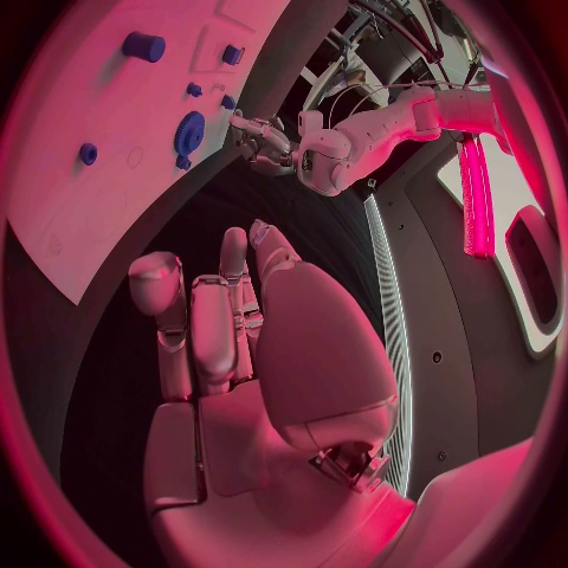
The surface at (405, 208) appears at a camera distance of 1.76 m.
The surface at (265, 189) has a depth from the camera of 1.01 m.
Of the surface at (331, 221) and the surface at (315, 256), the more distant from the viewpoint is the surface at (331, 221).
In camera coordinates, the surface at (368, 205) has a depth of 2.51 m.
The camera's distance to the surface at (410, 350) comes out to 1.07 m.
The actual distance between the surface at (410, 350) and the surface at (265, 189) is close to 1.57 m.
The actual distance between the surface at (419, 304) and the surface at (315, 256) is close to 1.13 m.
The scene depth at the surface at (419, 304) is 1.17 m.
